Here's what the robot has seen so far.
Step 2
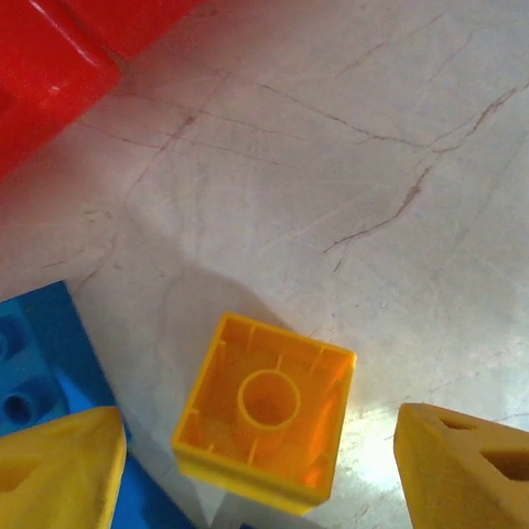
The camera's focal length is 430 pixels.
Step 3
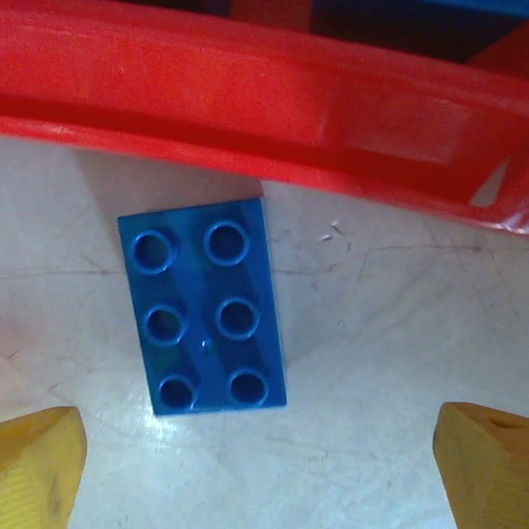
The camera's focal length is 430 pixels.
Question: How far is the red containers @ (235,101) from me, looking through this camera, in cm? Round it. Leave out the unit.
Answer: 7

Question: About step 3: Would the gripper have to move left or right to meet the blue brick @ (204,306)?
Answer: left

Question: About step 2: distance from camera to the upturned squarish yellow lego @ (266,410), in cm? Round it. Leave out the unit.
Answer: 9

